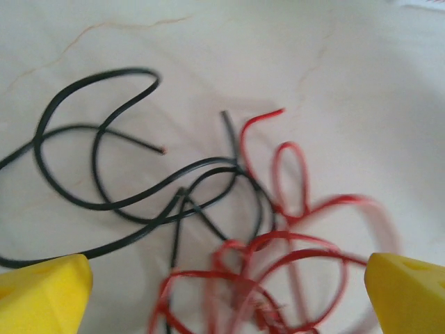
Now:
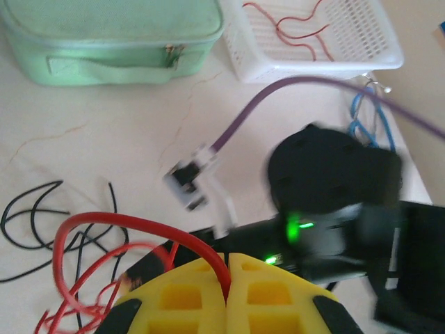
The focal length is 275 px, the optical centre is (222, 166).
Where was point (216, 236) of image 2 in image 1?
out of view
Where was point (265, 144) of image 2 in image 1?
[443, 92]
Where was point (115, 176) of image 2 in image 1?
[232, 102]
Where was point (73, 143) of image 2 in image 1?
[166, 41]
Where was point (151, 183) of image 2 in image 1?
[290, 122]
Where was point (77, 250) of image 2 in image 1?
[169, 221]
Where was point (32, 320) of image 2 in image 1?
out of view
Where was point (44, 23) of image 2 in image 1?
out of view
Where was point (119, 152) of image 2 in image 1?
[238, 67]
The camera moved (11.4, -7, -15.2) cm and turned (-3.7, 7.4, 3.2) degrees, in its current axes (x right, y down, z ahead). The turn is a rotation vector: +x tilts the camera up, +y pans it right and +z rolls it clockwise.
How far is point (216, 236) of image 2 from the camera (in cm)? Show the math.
Same point in image 1: out of view, so can't triangulate
Estimated depth ≈ 21.5 cm
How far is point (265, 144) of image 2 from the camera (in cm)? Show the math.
Same point in image 1: (443, 92)
Lens distortion: small
Corrected for the turn = (443, 92) rotated by (3.7, -7.4, -3.2) degrees = (389, 69)
Disparity in x = 389 - 265 = 124 px
Pixels from centre = 389 - 222 = 167 px
Depth = (focal length * move right - pixels from centre * move ahead) / disparity = (275 * 11.4 - 167 * (-15.2)) / 124 = (3135 - (-2538.4)) / 124 = 5673.4 / 124 = 45.8 cm
